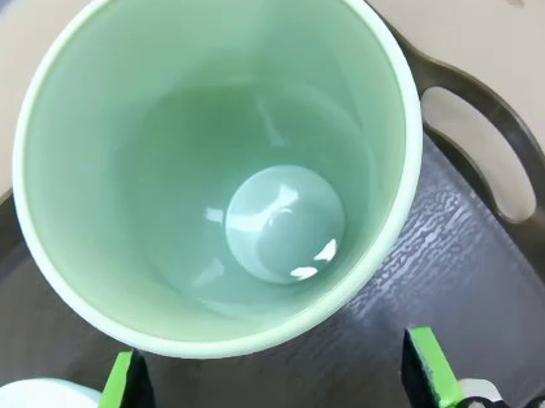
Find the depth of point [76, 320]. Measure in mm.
234 millimetres
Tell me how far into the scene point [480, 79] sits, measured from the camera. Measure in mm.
259 millimetres
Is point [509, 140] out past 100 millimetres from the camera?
Yes
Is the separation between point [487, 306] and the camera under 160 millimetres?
No
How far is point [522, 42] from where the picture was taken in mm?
265 millimetres
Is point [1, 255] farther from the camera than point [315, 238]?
Yes
